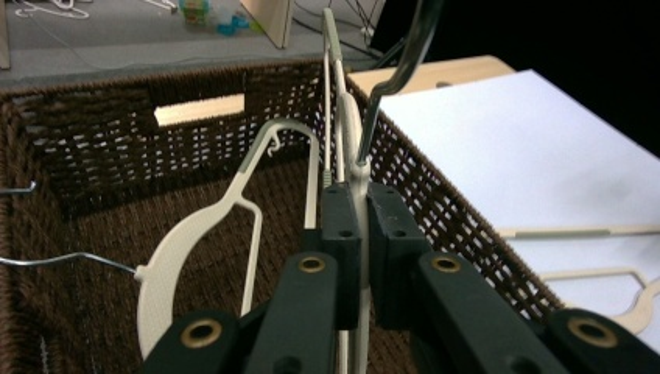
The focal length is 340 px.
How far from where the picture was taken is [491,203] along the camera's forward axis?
423 mm

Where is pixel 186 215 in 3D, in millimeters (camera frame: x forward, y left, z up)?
(307, 130, -27)

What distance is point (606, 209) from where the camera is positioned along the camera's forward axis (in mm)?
468

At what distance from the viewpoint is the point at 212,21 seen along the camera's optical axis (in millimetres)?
1779

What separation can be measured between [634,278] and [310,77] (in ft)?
1.448

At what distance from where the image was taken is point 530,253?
1.260 feet

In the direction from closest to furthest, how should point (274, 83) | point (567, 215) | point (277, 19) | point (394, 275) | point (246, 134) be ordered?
1. point (394, 275)
2. point (274, 83)
3. point (246, 134)
4. point (567, 215)
5. point (277, 19)

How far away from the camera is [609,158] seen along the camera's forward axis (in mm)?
556

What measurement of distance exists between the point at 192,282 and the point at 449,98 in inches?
19.11

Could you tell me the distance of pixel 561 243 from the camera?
40.6cm

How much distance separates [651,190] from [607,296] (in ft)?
0.898

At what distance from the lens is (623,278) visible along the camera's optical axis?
0.392m

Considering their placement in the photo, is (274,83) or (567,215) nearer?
(274,83)

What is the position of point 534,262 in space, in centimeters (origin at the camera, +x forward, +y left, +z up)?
(37.6, -23.2, -8.6)

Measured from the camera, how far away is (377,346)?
0.273 m

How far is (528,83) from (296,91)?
0.565 meters

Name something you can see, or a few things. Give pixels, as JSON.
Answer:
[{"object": "cream hanger", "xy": [354, 183]}]

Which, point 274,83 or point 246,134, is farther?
point 246,134
